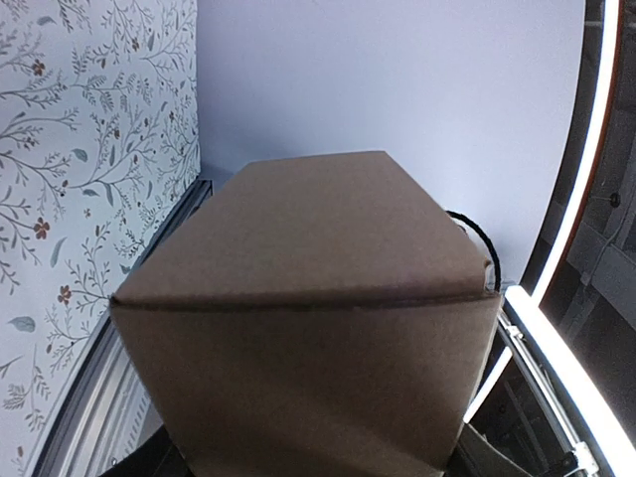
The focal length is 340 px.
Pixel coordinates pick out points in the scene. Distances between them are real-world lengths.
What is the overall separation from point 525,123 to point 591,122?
1.562 metres

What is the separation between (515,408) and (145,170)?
10.401 ft

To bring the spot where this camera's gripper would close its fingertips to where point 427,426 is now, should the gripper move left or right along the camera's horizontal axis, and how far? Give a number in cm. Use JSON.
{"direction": "right", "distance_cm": 2.2}

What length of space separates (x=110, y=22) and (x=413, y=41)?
22.85 inches

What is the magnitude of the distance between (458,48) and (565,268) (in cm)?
233.8

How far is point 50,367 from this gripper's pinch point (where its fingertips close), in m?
0.244

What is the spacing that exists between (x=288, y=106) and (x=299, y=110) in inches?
0.96

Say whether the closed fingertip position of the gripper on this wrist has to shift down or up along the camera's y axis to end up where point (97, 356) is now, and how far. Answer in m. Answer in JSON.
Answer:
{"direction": "down", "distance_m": 0.074}

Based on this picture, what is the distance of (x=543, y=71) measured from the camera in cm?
64.0

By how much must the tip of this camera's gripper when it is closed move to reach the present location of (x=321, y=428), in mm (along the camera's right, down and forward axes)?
(1, -16, -37)

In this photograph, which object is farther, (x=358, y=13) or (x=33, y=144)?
(x=358, y=13)

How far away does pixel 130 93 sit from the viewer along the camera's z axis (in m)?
0.332

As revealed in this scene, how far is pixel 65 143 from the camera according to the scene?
0.225m

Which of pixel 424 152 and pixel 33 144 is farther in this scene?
pixel 424 152

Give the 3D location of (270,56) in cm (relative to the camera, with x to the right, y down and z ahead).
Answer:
(-8.9, -35.8, 61.6)

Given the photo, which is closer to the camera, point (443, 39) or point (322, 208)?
point (322, 208)

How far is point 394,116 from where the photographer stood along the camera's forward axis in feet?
2.257

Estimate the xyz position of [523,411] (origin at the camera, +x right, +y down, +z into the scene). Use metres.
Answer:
(1.747, 1.495, 2.201)

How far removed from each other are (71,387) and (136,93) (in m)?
0.332

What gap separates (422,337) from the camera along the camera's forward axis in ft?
0.156

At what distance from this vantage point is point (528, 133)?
0.715 meters

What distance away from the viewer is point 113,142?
31.0 centimetres

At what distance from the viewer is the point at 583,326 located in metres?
1.907

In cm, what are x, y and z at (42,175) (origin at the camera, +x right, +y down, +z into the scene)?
(-20.9, -4.5, 19.9)

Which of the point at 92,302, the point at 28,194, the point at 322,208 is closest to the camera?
the point at 322,208

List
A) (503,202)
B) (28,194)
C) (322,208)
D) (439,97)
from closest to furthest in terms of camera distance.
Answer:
1. (322,208)
2. (28,194)
3. (439,97)
4. (503,202)

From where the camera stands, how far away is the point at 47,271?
0.208 meters
